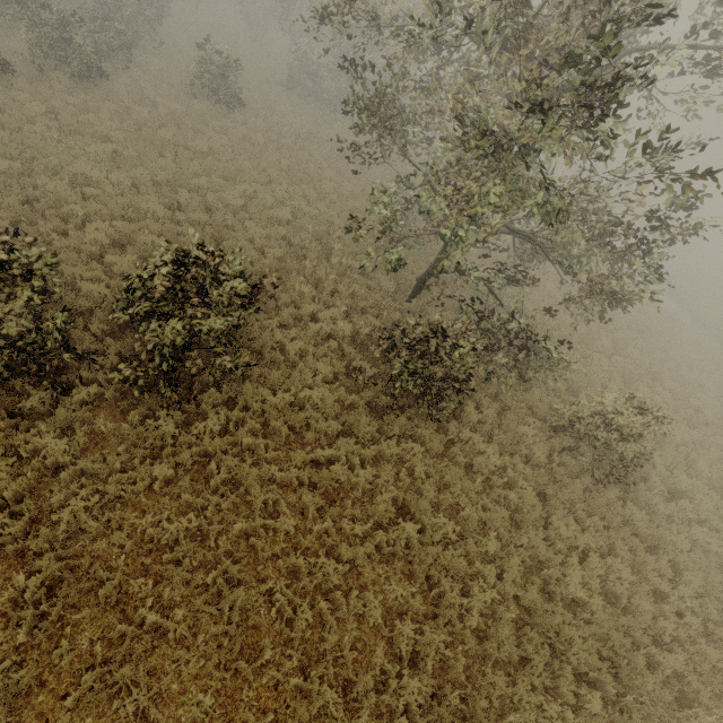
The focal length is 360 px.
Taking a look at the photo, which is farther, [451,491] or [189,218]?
[189,218]

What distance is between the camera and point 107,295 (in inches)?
312

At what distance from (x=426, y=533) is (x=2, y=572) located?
264 inches

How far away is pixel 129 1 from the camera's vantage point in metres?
19.5

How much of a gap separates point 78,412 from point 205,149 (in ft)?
42.5

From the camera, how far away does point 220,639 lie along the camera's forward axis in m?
5.34

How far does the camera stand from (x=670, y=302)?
87.0 feet

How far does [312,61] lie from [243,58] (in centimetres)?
780

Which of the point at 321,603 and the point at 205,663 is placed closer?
the point at 205,663

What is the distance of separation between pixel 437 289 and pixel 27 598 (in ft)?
44.3

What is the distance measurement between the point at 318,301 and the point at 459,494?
6.67m

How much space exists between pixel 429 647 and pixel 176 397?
612 cm

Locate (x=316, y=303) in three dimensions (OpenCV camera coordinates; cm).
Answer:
(-135, -177, 1097)

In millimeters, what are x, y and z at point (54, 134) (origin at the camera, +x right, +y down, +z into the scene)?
(-10373, -7661, 12227)

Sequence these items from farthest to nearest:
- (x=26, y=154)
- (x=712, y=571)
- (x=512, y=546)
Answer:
(x=26, y=154), (x=712, y=571), (x=512, y=546)

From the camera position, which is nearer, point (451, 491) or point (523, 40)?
point (523, 40)

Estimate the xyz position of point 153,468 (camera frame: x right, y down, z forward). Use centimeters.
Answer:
(-362, 186, 629)

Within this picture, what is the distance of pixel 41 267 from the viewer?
5727mm

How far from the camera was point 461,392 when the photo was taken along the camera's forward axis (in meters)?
8.32

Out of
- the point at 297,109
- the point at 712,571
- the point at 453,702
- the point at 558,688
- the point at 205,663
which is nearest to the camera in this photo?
the point at 205,663

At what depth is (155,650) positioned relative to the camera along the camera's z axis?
503 centimetres

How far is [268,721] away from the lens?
4.96 m

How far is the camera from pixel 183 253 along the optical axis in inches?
256
